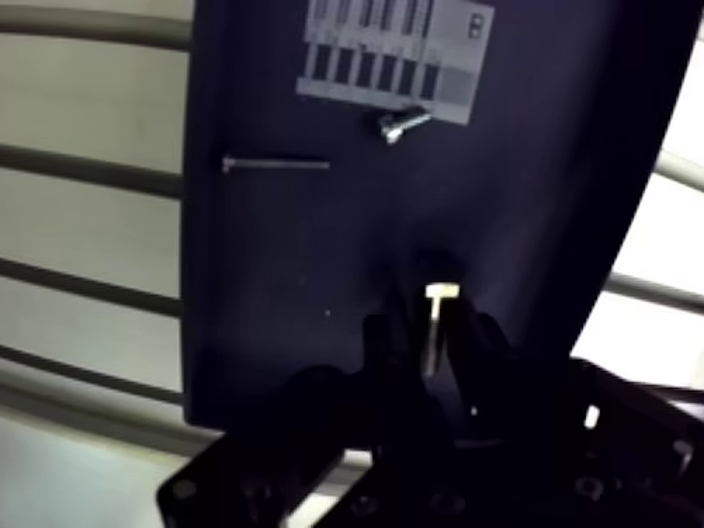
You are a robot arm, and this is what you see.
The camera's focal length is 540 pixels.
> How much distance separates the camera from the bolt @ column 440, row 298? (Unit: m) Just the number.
0.166
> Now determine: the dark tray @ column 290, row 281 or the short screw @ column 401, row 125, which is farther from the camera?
dark tray
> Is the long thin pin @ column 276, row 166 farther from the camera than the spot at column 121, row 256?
nope
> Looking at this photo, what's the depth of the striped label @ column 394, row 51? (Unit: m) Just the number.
0.141
